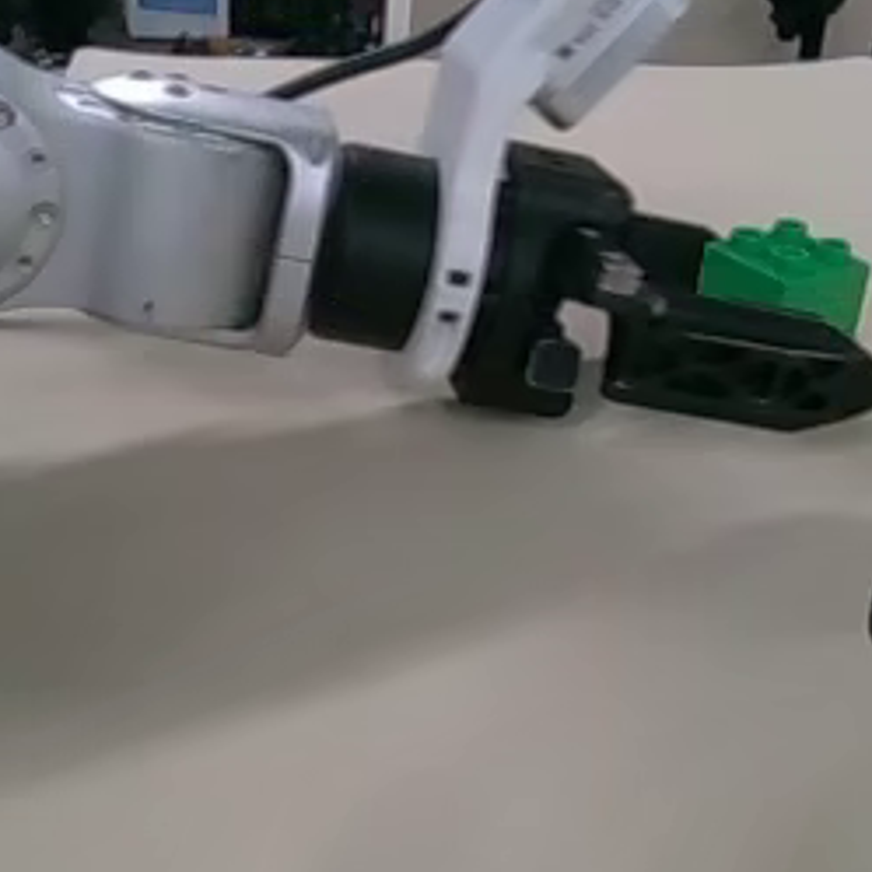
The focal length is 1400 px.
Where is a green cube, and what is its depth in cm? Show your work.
Pixel: (793, 271)
Edge pixels: (709, 248), (865, 289)
Size in pixels = √((865 − 709)² + (289 − 248)²) = 161 px
Real size ≈ 4.4 cm
Distance = focal length × real size / size in pixels = 1400 × 4.4 / 161 = 38.3 cm
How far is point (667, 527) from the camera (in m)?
0.322
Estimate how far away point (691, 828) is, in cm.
23.8
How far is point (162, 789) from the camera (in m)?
0.244
